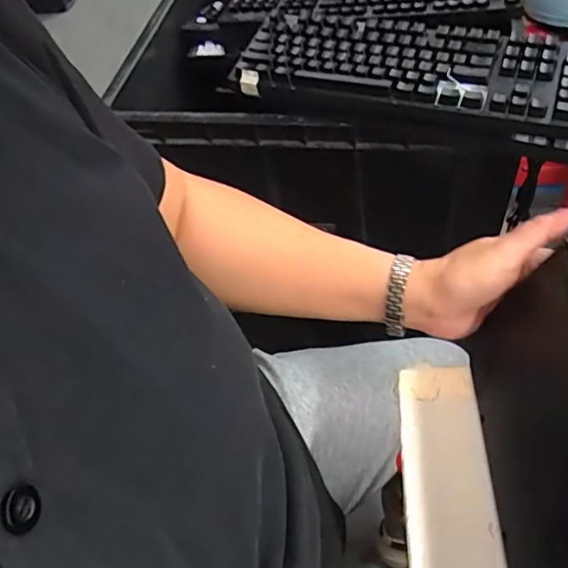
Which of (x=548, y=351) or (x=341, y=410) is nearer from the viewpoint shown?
(x=548, y=351)

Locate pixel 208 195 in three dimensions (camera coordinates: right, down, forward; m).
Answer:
(-0.056, -0.068, 0.433)

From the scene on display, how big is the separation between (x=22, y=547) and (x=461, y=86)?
1.857 ft

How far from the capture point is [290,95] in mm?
627

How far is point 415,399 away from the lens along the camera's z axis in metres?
0.43

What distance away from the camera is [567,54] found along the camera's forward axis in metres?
0.56

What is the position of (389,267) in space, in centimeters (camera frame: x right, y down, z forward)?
(8.0, -1.2, 39.8)

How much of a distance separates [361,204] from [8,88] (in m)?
0.60

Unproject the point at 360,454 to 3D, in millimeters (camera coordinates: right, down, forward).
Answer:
(84, 186, 571)

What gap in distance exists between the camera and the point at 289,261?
16.64 inches

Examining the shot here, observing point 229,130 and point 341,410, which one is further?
point 229,130

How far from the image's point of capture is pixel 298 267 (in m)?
0.42

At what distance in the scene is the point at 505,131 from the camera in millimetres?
552

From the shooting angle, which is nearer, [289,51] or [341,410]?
[341,410]

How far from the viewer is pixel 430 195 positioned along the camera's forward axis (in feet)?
2.42

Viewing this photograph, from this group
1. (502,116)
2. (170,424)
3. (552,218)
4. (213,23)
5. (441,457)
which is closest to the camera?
(170,424)

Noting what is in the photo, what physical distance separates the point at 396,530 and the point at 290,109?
0.72 metres

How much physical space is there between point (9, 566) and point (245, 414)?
11.7 centimetres

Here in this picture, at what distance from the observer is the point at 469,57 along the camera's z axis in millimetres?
591

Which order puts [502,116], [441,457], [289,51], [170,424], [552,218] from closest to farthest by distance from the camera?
[170,424] → [552,218] → [441,457] → [502,116] → [289,51]

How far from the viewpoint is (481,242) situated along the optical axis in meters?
0.38

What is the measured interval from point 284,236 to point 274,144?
1.015ft

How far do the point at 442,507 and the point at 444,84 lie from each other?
0.43 m
